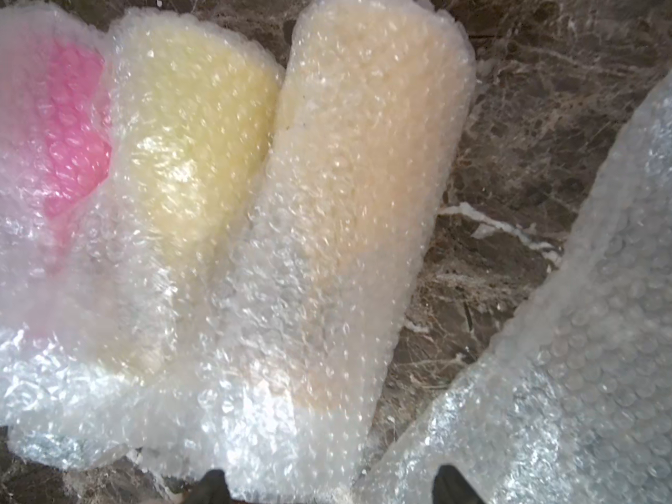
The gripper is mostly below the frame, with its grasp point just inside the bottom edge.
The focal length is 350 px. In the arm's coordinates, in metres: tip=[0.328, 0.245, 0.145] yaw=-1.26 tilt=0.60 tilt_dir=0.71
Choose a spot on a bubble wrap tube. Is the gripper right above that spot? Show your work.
Bubble wrap tube: pixel (288, 363)
Spot straight below the gripper: (377, 406)
Offset right in the image ~ -0.034 m
Offset up in the image ~ 0.024 m
Image right, in the arm's axes = (cos(yaw), sin(yaw)) = (cos(-1.26), sin(-1.26)) = (0.306, -0.952)
Image up, in the arm's axes = (-sin(yaw), cos(yaw)) = (0.952, 0.306)
Move = offset right * image right + offset up * image up = -0.034 * (0.306, -0.952) + 0.024 * (0.952, 0.306) = (0.012, 0.040) m
Goal = tip + move = (0.328, 0.245) + (0.012, 0.040) = (0.340, 0.285) m
Length of the move = sqrt(0.012**2 + 0.040**2) = 0.042 m
Lined up (within 0.02 m)? 0.042 >= 0.02, so no
